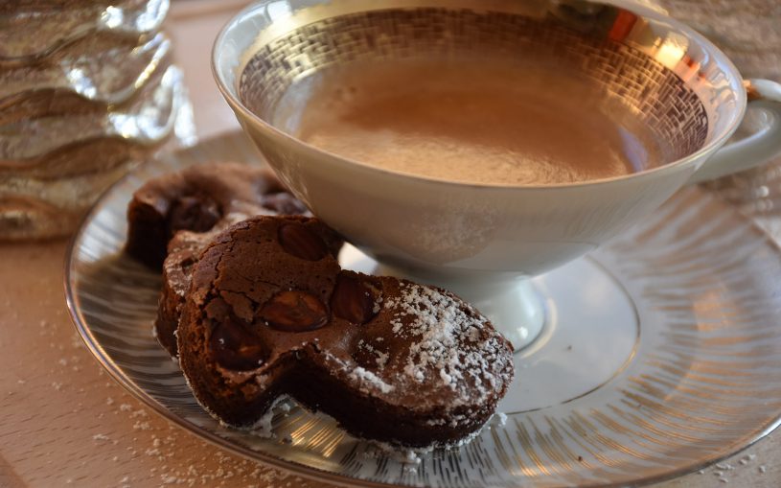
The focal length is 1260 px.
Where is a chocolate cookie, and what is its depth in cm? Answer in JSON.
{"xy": [333, 340], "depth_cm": 21.1}
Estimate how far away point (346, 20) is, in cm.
26.6
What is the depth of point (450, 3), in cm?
27.4
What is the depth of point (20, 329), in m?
0.25
